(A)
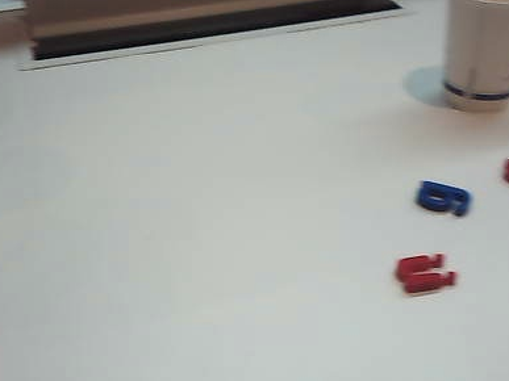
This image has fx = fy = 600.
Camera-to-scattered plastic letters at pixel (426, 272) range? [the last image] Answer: approximately 32.2 cm
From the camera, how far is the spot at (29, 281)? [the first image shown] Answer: approximately 32.1 cm
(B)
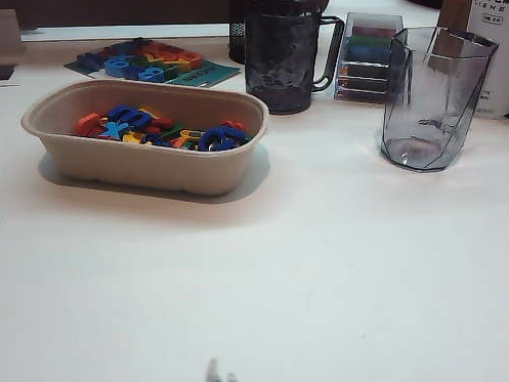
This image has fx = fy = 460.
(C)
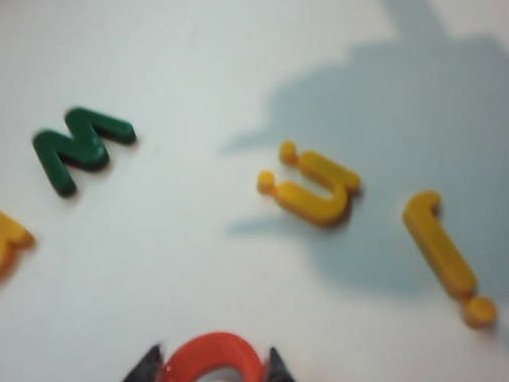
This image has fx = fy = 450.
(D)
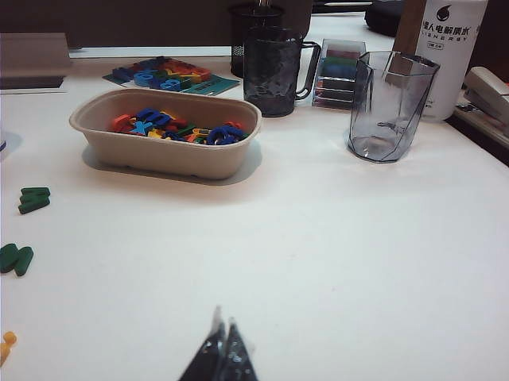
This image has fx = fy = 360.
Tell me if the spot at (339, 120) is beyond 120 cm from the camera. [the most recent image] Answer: no
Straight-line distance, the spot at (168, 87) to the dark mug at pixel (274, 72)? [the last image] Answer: approximately 16.5 cm
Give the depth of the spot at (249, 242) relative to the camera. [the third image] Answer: approximately 14.1 cm
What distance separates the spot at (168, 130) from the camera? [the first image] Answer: approximately 44.8 cm
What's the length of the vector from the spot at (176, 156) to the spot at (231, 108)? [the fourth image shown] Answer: approximately 10.4 cm
